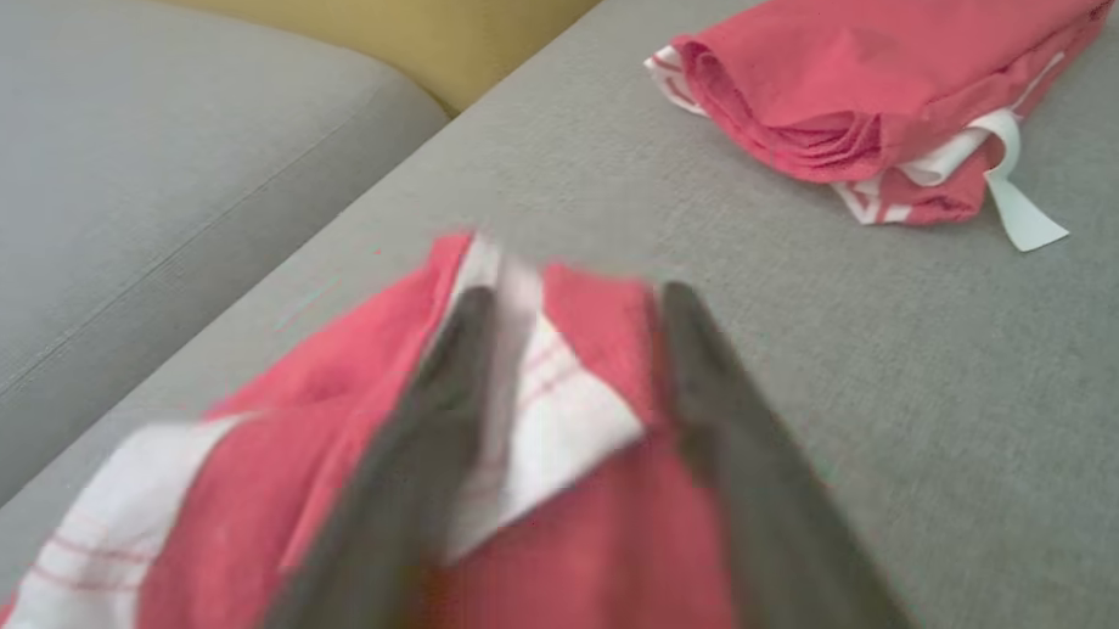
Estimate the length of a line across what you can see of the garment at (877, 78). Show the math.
Real span ~ 17.2 cm
Endpoints: (679, 36), (1031, 112)
Apparent span = sqrt((1031 - 679)**2 + (112 - 36)**2) = 360 px
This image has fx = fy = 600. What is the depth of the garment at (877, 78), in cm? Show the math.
Depth = focal length * real span / apparent span = 600 * 17.2 / 360 = 28.7 cm
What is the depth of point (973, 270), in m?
0.228
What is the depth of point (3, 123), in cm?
56.1
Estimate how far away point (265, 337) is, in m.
0.288
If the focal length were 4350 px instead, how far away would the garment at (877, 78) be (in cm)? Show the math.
Depth = focal length * real span / apparent span = 4350 * 17.2 / 360 = 207.8 cm
